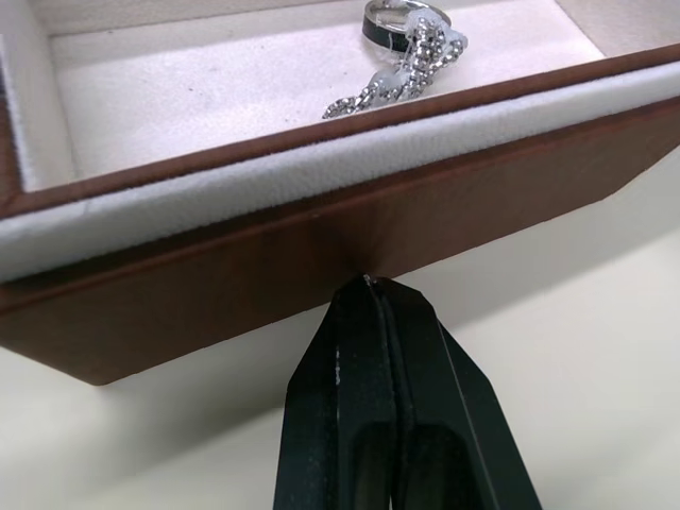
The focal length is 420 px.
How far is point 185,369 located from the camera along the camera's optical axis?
0.098m

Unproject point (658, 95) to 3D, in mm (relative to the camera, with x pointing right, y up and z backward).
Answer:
(60, 31, -77)

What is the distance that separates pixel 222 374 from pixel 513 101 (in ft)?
0.274

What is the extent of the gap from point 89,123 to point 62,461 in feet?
0.272

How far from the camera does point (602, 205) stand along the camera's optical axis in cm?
14.1

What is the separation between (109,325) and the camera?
6.8 centimetres

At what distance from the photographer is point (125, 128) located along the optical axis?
0.112m

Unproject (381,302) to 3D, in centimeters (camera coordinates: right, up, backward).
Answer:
(0.8, -0.8, -7.5)

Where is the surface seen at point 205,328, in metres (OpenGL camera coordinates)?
(-0.029, -0.016, -0.090)

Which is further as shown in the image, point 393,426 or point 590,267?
point 590,267

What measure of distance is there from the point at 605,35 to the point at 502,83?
0.128m

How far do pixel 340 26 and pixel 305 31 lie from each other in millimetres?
13

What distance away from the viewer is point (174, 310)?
0.073 metres

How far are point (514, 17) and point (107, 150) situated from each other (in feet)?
0.524

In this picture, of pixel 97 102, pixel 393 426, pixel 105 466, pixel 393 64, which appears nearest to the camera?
pixel 393 426

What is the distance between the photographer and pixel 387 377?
60 millimetres

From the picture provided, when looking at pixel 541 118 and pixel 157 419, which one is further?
pixel 157 419

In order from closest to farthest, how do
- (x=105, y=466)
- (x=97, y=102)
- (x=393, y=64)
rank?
(x=105, y=466) → (x=97, y=102) → (x=393, y=64)

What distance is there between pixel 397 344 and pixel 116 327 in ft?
0.154

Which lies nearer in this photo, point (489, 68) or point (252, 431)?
point (252, 431)

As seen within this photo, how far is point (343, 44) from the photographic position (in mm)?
141

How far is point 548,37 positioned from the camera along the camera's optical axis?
0.532ft

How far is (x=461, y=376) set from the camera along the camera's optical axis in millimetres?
64
